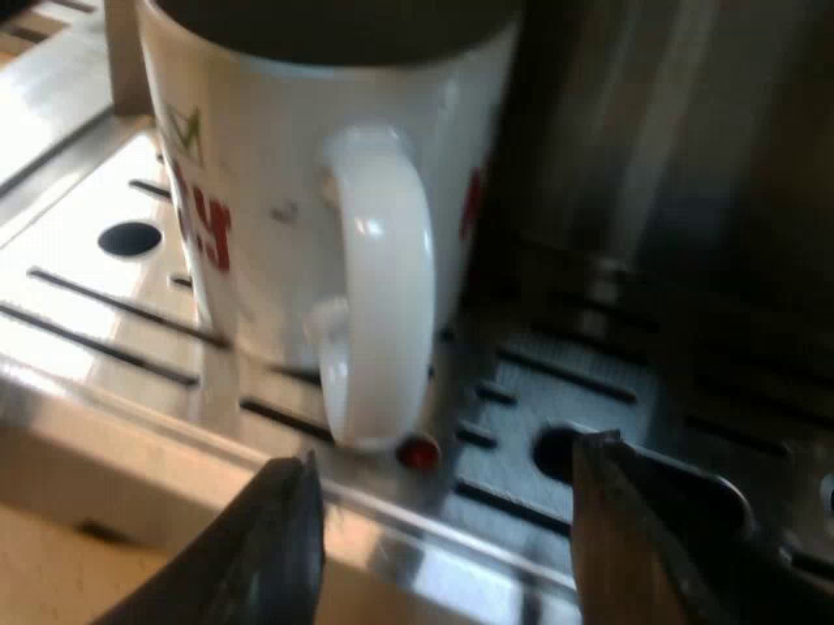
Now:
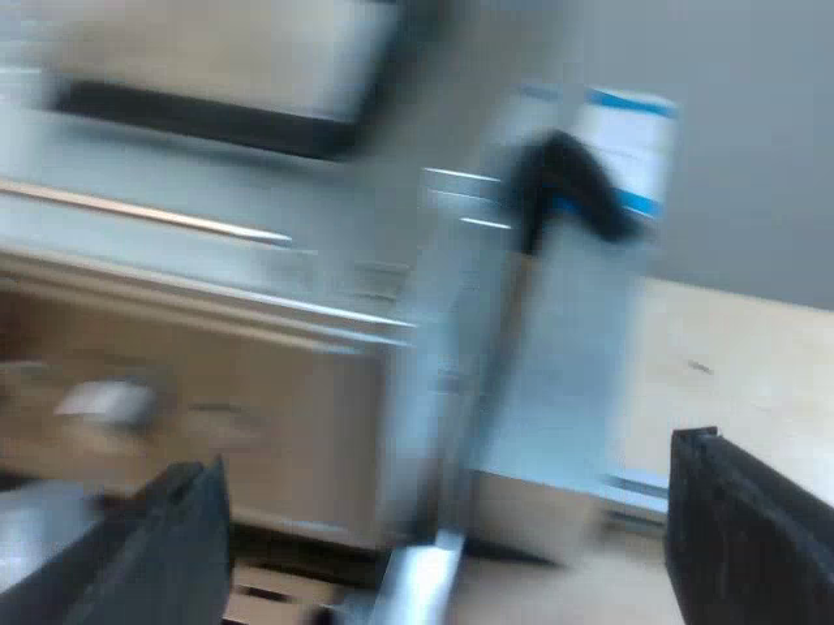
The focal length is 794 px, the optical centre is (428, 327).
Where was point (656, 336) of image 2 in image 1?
out of view
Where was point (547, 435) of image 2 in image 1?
out of view
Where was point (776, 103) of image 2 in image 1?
out of view
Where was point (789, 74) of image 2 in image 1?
out of view
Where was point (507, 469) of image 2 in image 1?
out of view
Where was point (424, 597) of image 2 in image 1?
out of view
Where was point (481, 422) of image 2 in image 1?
out of view
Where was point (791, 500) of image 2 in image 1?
on the gripper
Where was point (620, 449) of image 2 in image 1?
out of view
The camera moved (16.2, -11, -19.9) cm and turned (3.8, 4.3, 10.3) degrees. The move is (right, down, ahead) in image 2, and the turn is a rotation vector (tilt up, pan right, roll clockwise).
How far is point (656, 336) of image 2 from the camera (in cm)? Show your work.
In image 1: out of view, so can't triangulate
Depth by eye ~ 66.8 cm
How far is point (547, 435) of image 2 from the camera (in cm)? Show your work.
In image 1: out of view, so can't triangulate
Depth by eye ~ 48.4 cm
